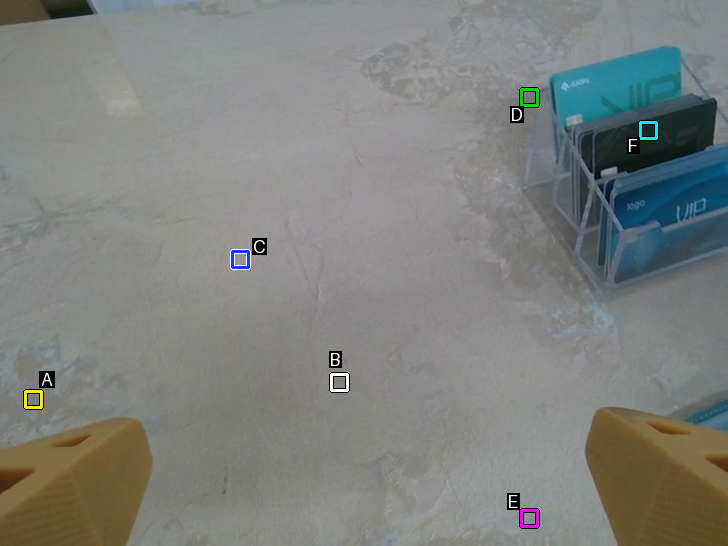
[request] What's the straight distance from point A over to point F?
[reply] 377 millimeters
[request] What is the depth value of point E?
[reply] 207 millimeters
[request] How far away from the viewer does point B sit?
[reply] 241 millimeters
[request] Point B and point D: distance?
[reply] 275 millimeters
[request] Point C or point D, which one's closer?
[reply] point C
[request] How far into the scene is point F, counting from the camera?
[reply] 254 millimeters
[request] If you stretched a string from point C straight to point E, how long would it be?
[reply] 212 millimeters
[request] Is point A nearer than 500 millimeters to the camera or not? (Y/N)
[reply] Y
